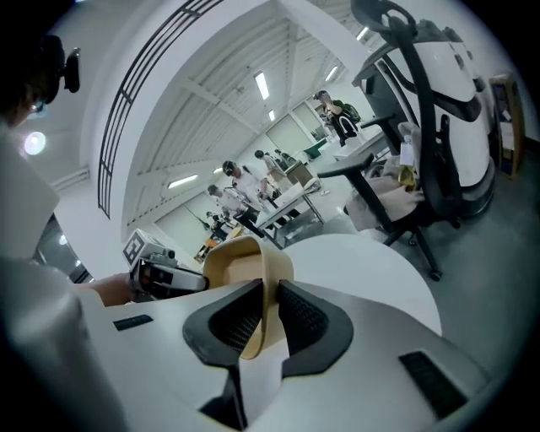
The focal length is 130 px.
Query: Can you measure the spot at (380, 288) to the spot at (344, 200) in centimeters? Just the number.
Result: 209
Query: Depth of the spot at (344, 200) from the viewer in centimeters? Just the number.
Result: 192
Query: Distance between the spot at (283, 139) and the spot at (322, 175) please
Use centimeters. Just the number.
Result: 635
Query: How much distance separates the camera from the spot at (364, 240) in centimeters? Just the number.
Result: 24
